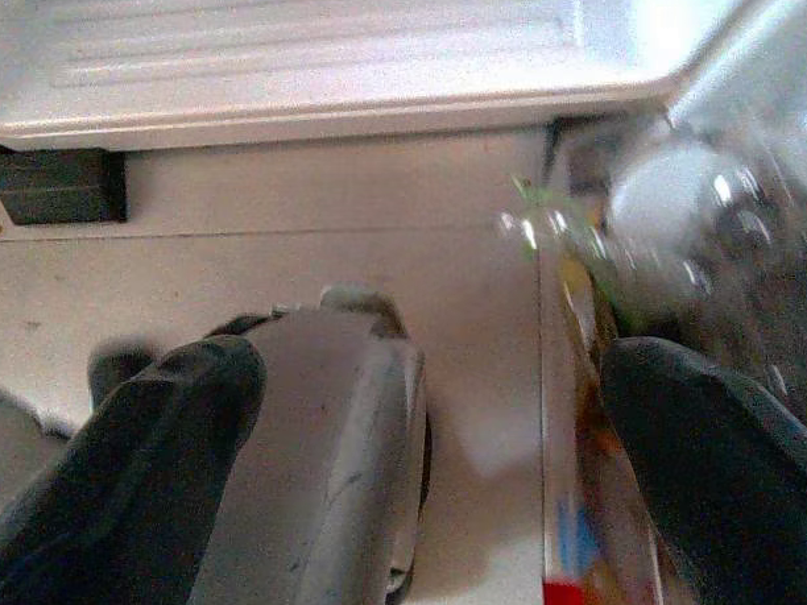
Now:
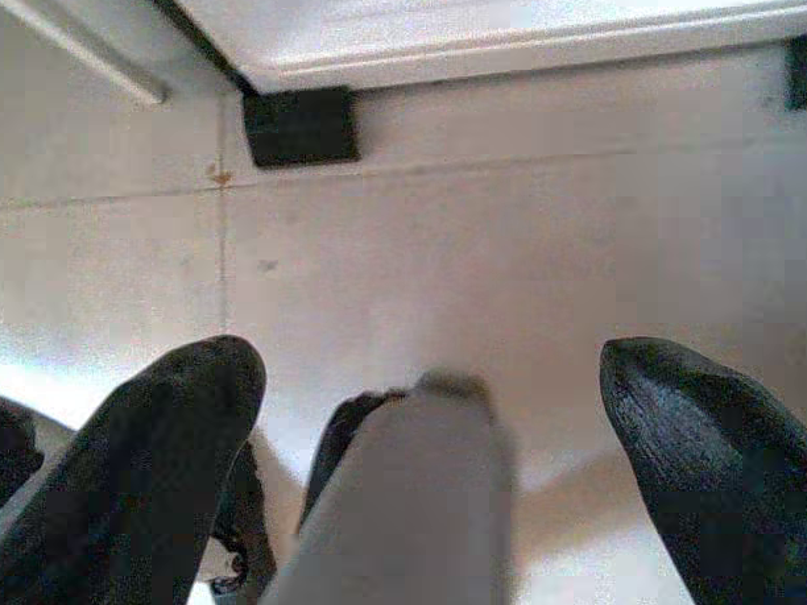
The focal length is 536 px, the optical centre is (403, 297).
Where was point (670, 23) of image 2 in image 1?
[407, 106]
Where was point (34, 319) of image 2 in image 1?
out of view
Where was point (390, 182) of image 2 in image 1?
[157, 246]
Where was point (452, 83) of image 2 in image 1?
[220, 147]
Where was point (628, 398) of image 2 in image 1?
on the gripper
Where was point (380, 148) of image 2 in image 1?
[145, 210]
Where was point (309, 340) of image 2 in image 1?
[72, 408]
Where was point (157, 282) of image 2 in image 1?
out of view
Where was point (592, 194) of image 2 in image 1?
[352, 269]
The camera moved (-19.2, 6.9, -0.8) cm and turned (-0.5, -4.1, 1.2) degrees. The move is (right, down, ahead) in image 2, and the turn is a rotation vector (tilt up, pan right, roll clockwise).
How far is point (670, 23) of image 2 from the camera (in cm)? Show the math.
In image 1: (407, 106)
Lens distortion: small
Without the rotation = (407, 106) rotated by (0.5, 4.1, -1.2) degrees = (441, 100)
Shift in x = 441 - 670 = -229 px
Pixels from centre = 441 - 403 = 38 px
Depth = (focal length * move right - pixels from centre * move ahead) / shift = (536 * (-19.2) - 38 * (-0.8)) / (-229) = (-10291.2 - (-30.4)) / (-229) = -10260.8 / (-229) = 44.8 cm
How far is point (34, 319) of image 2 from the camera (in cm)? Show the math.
In image 1: out of view, so can't triangulate
Estimated depth ~ 65.9 cm
